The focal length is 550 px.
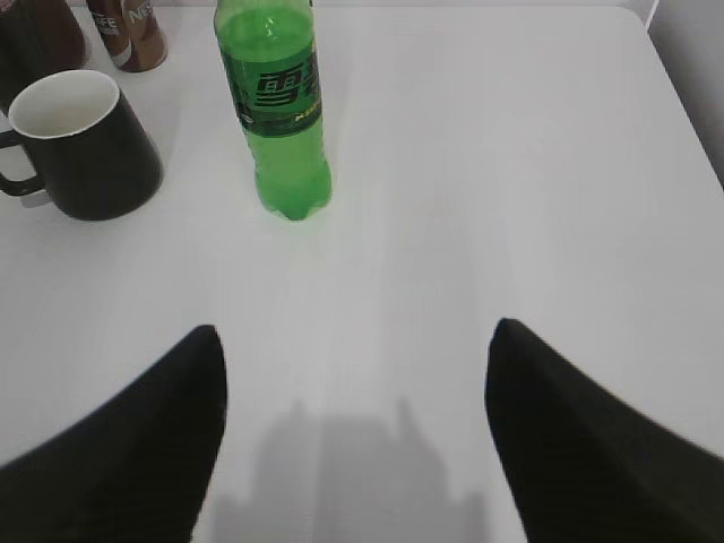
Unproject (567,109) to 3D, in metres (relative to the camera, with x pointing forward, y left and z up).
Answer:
(0.500, -0.181, 0.127)

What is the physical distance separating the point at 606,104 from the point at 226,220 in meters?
0.348

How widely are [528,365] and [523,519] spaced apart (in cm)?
3.0

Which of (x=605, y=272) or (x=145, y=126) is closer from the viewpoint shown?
(x=605, y=272)

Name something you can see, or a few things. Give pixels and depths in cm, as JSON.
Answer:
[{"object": "uncapped sprite", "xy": [277, 108], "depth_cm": 35.0}]

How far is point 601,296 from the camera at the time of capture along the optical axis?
0.384 metres

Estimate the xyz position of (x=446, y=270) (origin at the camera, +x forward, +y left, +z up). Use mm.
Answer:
(402, -59, -14)

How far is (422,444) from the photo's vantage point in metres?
0.329

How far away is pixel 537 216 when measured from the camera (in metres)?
0.428

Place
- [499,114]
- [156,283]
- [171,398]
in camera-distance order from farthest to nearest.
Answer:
[499,114] → [156,283] → [171,398]

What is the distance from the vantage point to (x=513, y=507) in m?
0.307

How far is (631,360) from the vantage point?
35.6 centimetres

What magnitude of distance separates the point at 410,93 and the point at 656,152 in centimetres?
21.8

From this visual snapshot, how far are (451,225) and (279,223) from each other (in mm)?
134

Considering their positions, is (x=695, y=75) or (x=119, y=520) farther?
(x=695, y=75)

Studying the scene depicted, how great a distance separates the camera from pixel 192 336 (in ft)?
0.367

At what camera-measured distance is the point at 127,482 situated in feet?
0.243

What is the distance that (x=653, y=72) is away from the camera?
52.4 centimetres
